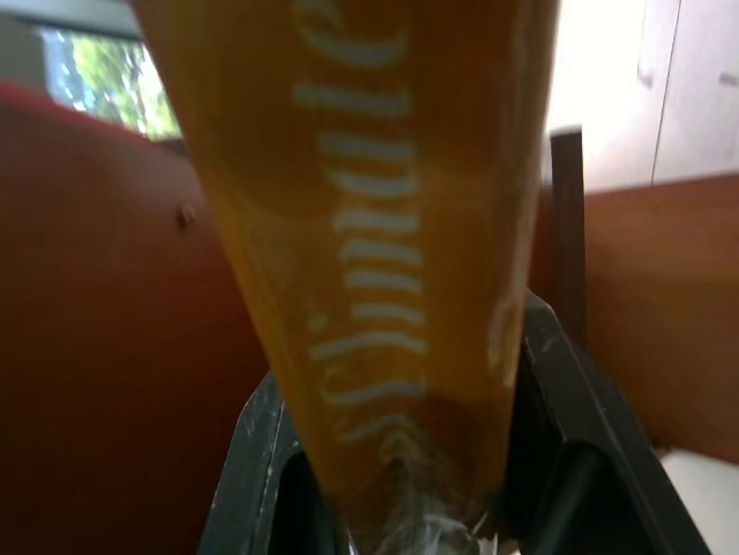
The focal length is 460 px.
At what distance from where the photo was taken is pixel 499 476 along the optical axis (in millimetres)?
65

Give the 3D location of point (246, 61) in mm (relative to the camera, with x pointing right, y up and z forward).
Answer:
(-13, 22, 46)

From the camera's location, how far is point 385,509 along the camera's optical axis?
0.209ft

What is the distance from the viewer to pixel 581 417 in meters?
0.06

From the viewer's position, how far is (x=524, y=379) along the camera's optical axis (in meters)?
0.07

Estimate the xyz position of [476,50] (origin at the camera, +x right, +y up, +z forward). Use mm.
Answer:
(11, 24, 48)

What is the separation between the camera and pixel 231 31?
45 mm

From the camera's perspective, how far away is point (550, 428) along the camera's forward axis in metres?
0.06

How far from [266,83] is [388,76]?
0.042 feet

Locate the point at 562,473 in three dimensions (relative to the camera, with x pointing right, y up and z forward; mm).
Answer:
(26, -26, 60)

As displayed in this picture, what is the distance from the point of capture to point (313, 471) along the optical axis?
0.07 m

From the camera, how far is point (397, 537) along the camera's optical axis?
0.07 metres

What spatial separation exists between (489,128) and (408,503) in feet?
0.17

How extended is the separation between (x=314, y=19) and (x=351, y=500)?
0.06 metres

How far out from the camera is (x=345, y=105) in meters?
0.05

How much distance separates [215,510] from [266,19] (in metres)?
0.06

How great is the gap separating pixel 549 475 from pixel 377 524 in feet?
0.08
